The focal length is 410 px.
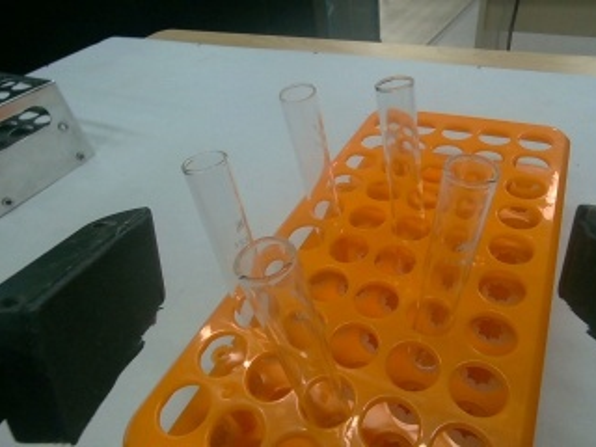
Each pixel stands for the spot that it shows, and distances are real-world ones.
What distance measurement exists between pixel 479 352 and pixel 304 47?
1.775 ft

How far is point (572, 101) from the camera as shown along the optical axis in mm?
335

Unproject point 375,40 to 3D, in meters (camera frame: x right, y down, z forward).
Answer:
(0.407, -0.961, 2.087)

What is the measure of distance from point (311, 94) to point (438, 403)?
12.1cm

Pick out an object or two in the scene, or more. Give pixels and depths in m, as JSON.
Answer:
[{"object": "orange rack", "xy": [537, 233], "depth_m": 0.170}]

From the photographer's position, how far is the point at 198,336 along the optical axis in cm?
16.4

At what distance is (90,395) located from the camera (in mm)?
67

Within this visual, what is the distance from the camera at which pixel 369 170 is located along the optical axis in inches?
8.95

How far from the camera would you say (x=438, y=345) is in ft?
0.47

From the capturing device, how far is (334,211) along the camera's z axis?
0.20 metres

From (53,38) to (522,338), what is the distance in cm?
108.7

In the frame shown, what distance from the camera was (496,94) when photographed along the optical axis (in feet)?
1.20

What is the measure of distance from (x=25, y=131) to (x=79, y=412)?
35.8cm

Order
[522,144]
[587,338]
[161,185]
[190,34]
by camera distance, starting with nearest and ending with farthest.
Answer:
[587,338], [522,144], [161,185], [190,34]

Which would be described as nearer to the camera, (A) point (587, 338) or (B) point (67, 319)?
(B) point (67, 319)

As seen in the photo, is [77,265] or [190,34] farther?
[190,34]

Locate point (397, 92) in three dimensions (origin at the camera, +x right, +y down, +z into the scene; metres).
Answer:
(0.037, -0.049, 0.147)

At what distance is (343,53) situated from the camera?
0.54 metres
